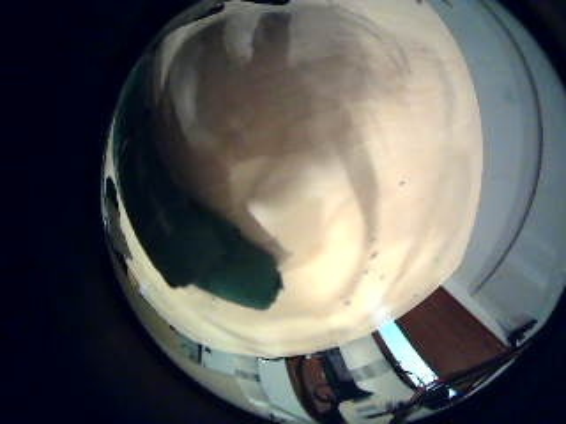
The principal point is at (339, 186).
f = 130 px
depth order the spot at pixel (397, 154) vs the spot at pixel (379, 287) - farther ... The spot at pixel (379, 287).
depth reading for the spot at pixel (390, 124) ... 7.0 centimetres.
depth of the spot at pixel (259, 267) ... 5.2 centimetres.
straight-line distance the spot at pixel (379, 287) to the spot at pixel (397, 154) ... 13.0 centimetres.
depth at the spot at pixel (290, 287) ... 8.0 centimetres.
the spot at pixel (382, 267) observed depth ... 10.4 centimetres.
